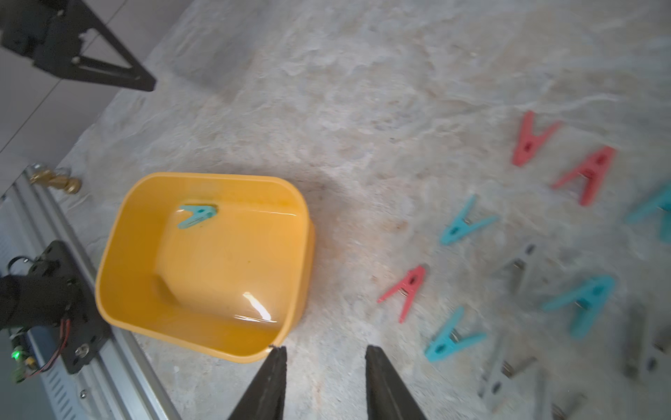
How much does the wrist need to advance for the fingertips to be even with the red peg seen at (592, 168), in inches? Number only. 6.0
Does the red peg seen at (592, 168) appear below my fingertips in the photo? No
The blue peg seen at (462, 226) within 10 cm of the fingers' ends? No
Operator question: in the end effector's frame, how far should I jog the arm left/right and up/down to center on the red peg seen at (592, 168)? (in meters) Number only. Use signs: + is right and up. +0.243, +0.032
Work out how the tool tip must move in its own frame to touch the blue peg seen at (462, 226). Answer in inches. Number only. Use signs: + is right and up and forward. +5.3, -0.9, +5.8
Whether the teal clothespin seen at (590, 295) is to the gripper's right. Yes
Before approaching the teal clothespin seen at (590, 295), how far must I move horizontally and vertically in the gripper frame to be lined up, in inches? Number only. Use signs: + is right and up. +8.6, -2.0
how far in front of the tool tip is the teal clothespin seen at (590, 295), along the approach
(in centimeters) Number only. 8.9
